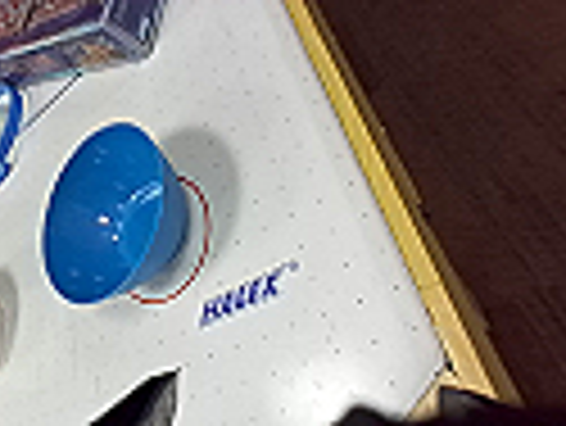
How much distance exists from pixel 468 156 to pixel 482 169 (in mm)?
44

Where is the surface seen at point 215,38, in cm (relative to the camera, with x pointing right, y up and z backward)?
(-6.6, 16.9, -39.0)

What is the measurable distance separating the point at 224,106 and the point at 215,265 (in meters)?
0.143

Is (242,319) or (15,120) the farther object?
(15,120)

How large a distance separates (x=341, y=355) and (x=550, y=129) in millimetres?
882

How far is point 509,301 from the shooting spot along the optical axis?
885 millimetres

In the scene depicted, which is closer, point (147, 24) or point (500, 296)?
point (147, 24)

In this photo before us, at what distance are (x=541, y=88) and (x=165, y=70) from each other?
86.8 centimetres

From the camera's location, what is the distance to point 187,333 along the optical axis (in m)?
0.323

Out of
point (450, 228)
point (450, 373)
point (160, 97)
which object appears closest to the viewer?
point (450, 373)

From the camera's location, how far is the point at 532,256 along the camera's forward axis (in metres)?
0.885

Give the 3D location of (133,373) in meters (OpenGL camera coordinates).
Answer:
(-0.129, -0.139, -0.342)

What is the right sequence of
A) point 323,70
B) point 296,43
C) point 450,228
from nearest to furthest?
point 323,70, point 296,43, point 450,228

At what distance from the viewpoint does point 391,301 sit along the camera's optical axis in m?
0.253

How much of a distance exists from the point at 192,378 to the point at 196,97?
250 mm

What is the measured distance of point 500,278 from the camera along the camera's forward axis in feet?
2.957

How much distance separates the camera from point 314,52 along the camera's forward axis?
1.002 feet

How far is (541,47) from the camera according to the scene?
96.4 centimetres

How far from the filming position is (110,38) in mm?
413

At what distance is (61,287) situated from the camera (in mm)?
328

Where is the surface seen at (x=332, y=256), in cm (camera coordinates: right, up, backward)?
(3.3, -2.9, -27.9)

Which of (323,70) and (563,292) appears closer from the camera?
(323,70)

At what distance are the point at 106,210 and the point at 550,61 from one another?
993 mm
